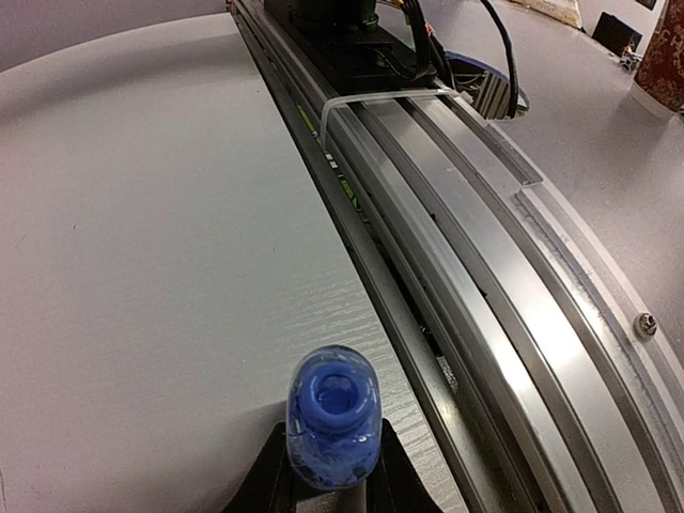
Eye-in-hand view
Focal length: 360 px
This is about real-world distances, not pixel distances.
Measured point to point, pixel 165,305 and pixel 51,19 are 39.7cm apart.
The range from the camera to pixel 165,305 is 12.0cm.
The distance between the camera and pixel 96,335 comes out to 10.9cm.
A string stretched from pixel 137,304 to pixel 304,129 would measure 12.4cm.
In camera coordinates, pixel 51,19 has a depth of 26.2cm.
